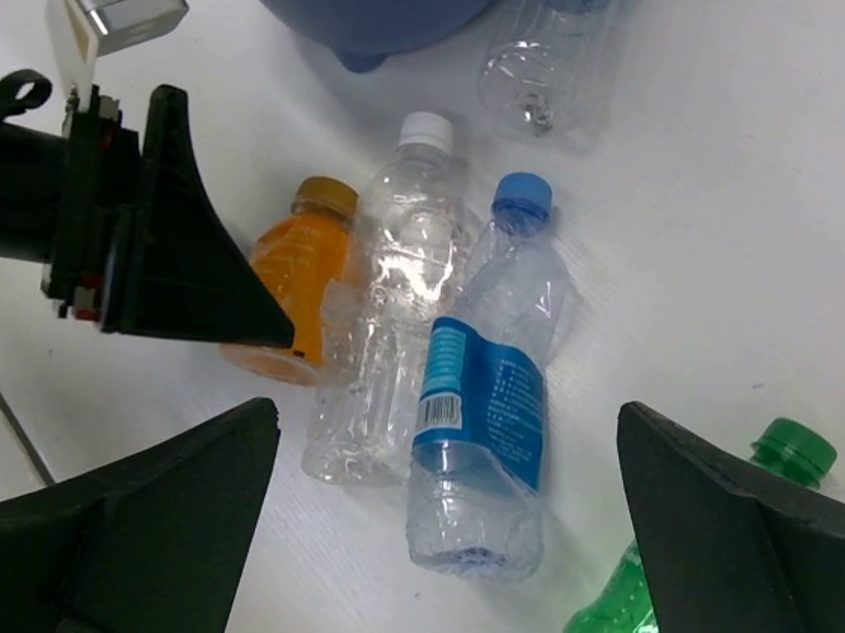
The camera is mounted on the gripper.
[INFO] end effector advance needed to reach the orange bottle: 6.4 inches
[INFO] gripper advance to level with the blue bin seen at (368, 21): 11.6 inches
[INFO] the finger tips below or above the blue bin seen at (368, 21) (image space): Below
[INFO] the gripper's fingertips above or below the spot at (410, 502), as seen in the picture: Above
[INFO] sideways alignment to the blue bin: Left: 2.2 inches
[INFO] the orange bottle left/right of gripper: Left
